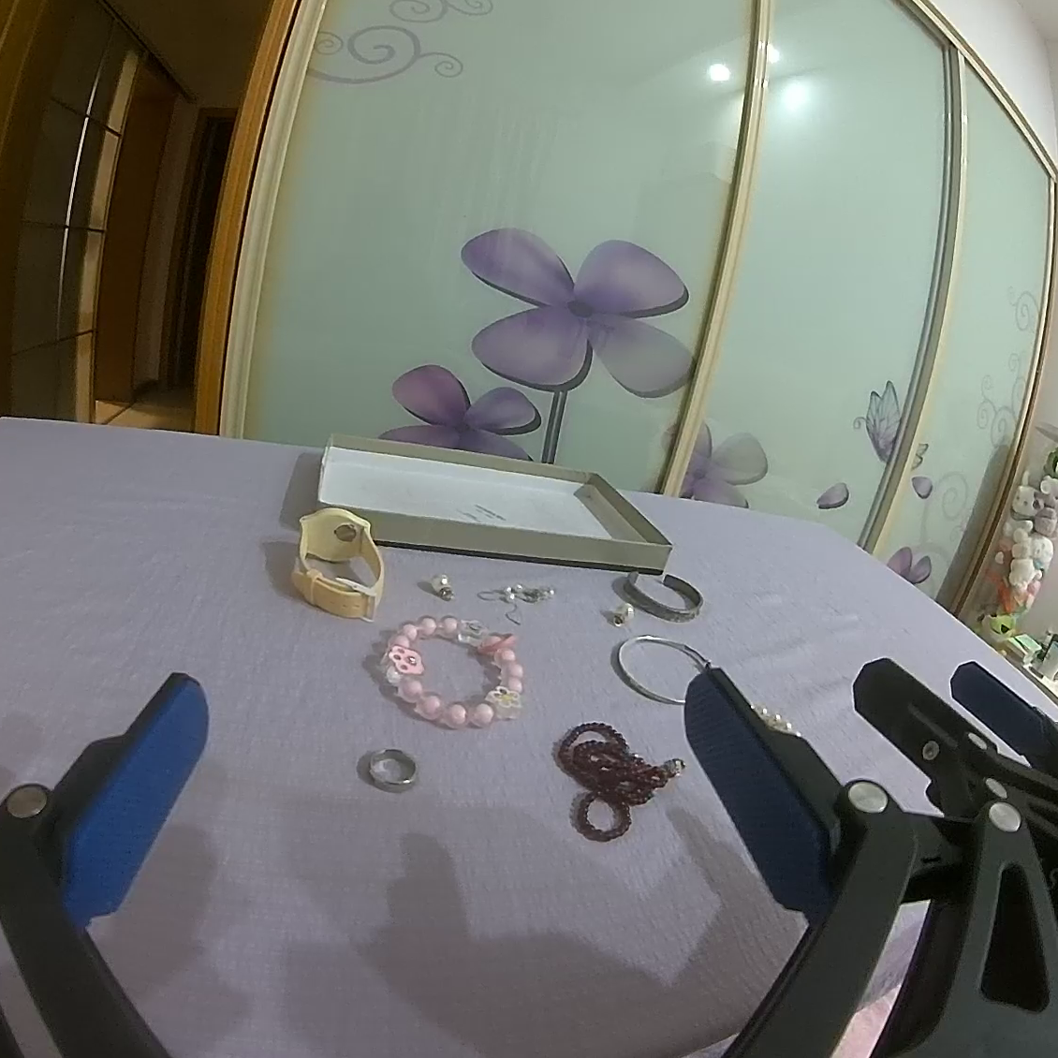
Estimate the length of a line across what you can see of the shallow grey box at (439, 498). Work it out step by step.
Actual span: about 30.8 cm
Edges: (319, 484), (652, 525)
Apparent span = sqrt((652 - 319)^2 + (525 - 484)^2) = 336 px
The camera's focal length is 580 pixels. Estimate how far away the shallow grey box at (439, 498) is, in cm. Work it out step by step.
Distance from the camera = focal length * actual span / apparent span = 580 * 30.8 / 336 = 53.2 cm
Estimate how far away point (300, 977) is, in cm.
13.3
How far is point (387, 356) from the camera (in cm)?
90.1
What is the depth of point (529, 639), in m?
0.346
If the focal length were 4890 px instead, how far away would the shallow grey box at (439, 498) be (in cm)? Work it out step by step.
Distance from the camera = focal length * actual span / apparent span = 4890 * 30.8 / 336 = 448.2 cm
